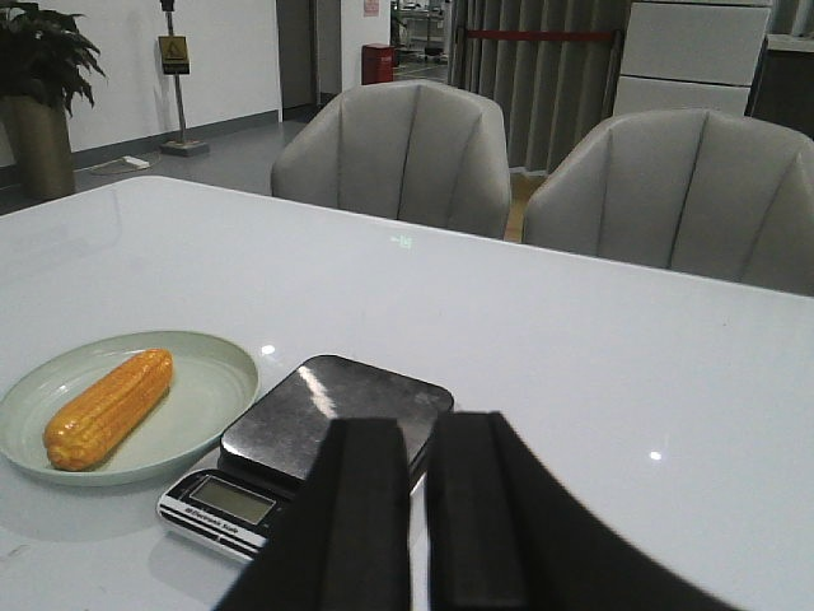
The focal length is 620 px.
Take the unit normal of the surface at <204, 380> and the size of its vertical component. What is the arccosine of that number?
3°.

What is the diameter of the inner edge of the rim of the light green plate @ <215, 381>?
19.2 cm.

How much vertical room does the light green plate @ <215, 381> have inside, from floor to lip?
2.2 cm.

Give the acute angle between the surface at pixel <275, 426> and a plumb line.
89°.

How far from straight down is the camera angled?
63°.

